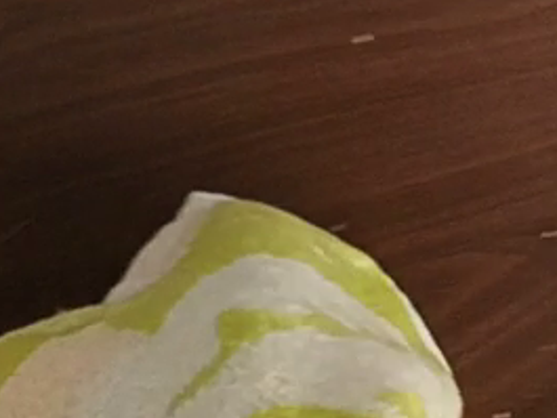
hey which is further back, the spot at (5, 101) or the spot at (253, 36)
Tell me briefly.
the spot at (253, 36)

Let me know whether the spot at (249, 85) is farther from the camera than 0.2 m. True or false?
True.

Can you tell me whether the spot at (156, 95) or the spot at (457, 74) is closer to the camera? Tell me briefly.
That's the spot at (156, 95).

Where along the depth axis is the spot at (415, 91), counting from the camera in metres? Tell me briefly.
About 0.380 m from the camera.

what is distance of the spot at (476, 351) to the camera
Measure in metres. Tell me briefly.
It's 0.337 m away.

